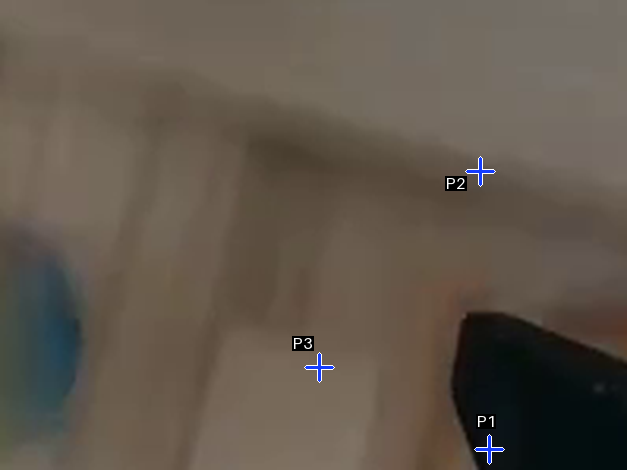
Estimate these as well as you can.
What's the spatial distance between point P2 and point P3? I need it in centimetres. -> 6.6
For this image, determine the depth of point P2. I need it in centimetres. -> 22.5
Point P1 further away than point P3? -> no
